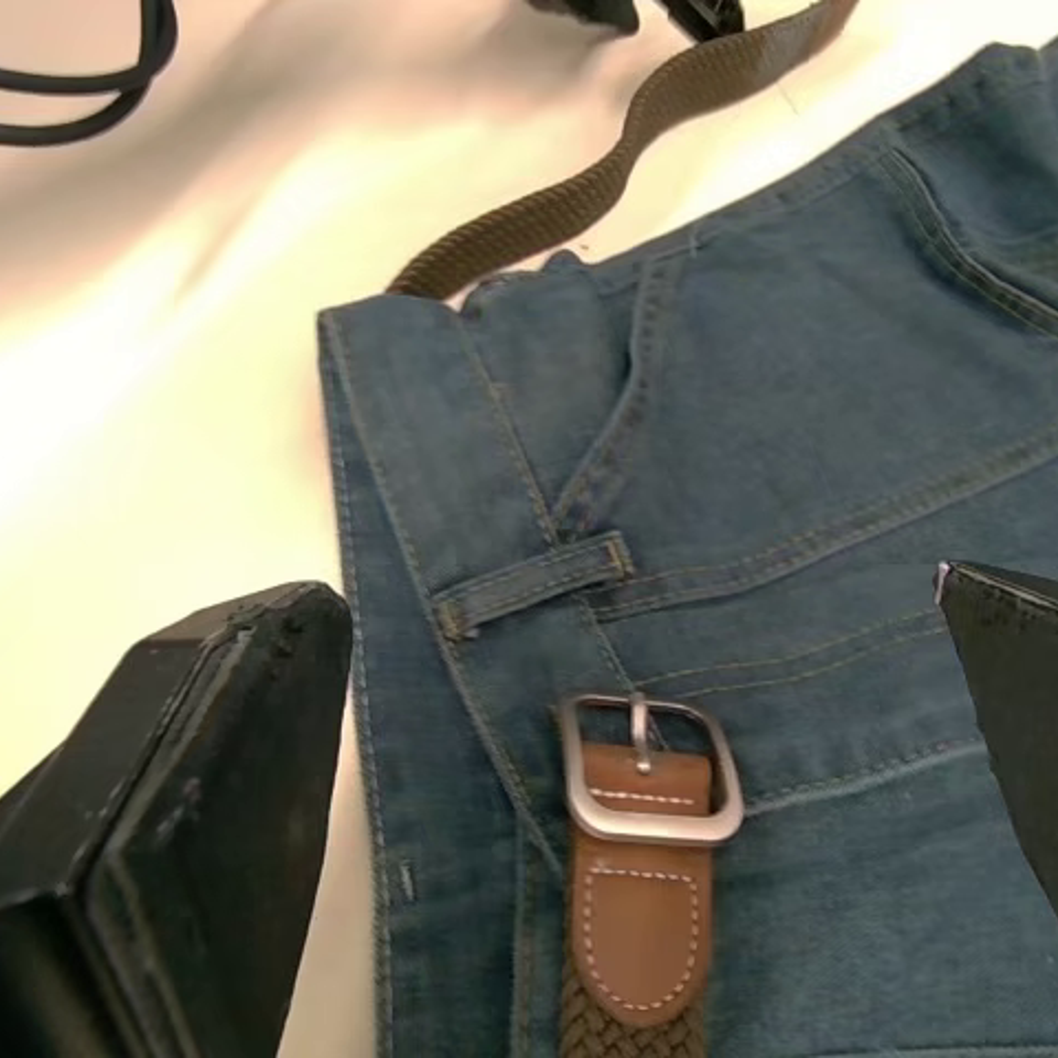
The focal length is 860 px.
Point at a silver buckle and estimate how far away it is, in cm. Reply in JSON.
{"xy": [609, 825], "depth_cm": 18.3}
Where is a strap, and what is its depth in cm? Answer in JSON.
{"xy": [713, 76], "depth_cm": 37.1}
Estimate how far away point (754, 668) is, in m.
0.233
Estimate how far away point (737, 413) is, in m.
0.282
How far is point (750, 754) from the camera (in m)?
0.220
